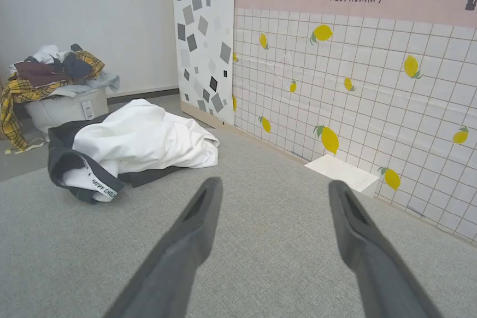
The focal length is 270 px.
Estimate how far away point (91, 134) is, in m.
0.36
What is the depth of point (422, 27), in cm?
71.0
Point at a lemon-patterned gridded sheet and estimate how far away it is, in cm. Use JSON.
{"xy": [465, 111], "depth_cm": 69.4}
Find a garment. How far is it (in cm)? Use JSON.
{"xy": [140, 142], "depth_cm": 37.4}
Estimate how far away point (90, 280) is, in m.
0.26
